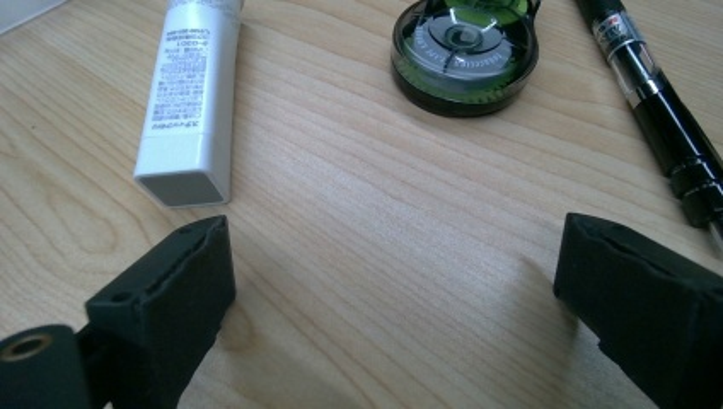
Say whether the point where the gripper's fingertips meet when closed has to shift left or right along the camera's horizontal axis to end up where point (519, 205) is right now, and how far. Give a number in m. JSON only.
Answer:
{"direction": "right", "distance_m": 0.039}

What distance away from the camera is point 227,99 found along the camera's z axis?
0.115m

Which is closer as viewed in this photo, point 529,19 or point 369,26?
point 529,19

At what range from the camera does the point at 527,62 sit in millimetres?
121

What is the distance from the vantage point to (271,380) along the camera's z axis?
0.291ft

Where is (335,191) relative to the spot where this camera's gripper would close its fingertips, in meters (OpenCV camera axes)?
(-0.017, -0.012, 0.001)

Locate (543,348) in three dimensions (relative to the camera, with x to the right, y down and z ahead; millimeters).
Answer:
(46, 36, 92)

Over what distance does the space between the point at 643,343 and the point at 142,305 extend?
0.082 m

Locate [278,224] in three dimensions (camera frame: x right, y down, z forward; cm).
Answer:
(-2.4, 0.5, 10.8)

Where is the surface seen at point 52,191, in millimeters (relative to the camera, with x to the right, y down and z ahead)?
(-95, -4, 113)

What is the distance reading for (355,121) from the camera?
4.96 inches

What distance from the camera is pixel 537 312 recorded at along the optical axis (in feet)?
0.316

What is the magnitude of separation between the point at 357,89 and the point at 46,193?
4.12 inches

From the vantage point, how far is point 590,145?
0.121 meters

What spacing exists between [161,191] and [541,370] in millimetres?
109

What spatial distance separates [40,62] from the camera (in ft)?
0.460

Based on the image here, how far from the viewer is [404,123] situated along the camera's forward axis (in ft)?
0.413

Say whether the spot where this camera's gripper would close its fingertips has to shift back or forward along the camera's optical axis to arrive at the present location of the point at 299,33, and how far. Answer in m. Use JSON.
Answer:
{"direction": "forward", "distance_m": 0.036}

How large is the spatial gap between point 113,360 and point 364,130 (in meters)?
0.093

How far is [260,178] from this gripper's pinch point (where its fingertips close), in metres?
0.044

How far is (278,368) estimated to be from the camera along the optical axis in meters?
0.090

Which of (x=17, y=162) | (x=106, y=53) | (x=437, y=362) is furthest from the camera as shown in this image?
(x=106, y=53)

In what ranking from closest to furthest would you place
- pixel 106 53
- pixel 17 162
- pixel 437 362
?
1. pixel 437 362
2. pixel 17 162
3. pixel 106 53

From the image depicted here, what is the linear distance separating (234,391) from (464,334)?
0.058 metres

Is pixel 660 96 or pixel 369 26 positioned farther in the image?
pixel 369 26

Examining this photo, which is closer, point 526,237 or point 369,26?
point 526,237

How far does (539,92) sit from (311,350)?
11.6cm
